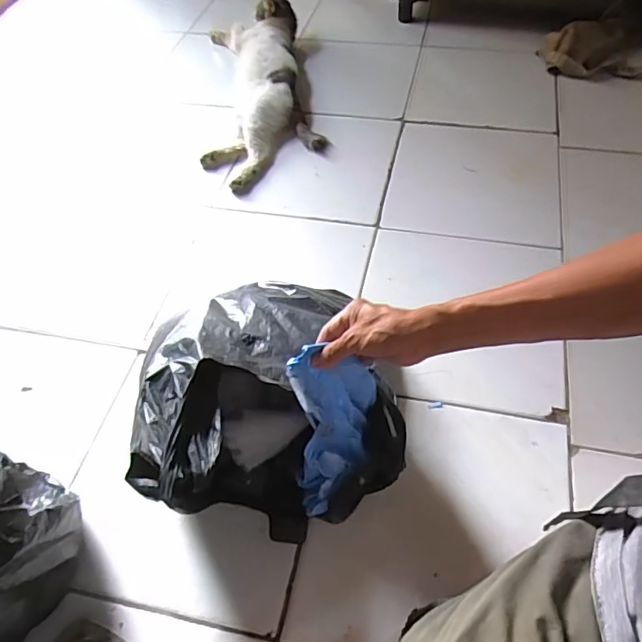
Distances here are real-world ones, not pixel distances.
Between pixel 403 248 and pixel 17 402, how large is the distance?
0.63 metres

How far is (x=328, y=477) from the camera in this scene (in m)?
0.57

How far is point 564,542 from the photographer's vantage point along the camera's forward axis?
1.255 feet

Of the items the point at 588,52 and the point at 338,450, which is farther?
the point at 588,52

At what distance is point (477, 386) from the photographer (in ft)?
2.24

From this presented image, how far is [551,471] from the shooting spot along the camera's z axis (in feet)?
2.00

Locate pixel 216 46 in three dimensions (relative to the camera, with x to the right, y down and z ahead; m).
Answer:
(-0.236, -0.628, 1.149)

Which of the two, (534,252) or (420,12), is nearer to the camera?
(534,252)

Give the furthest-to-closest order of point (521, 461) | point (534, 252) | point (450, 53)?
point (450, 53) > point (534, 252) > point (521, 461)

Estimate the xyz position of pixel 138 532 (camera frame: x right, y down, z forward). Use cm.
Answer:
(-22.2, 26.0, 62.0)

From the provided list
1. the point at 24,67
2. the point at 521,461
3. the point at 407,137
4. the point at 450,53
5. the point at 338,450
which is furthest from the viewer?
the point at 24,67

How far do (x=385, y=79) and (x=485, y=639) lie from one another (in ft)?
3.45

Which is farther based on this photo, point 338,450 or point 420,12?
point 420,12

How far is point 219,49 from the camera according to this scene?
44.70 inches

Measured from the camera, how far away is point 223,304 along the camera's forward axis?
626 mm

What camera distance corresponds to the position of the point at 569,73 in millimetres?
1031

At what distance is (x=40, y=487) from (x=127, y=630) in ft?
0.71

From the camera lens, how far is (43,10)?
1.30 m

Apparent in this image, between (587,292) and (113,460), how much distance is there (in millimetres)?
603

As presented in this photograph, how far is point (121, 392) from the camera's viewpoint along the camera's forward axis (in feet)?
2.36

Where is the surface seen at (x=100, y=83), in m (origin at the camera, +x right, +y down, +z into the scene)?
(-0.509, -0.550, 1.182)

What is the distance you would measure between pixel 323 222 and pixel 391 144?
0.23m

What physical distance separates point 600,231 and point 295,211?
1.744 feet
